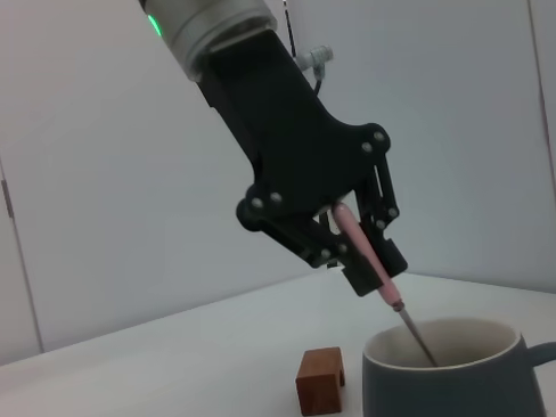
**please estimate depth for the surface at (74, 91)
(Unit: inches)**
about 34.7 inches

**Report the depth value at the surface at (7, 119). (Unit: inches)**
about 33.5 inches

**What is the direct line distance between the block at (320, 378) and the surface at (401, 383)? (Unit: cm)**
about 18.7 centimeters

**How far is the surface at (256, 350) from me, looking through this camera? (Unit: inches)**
about 27.5 inches

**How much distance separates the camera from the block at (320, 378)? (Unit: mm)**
about 505 millimeters

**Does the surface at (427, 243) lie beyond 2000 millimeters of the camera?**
nope

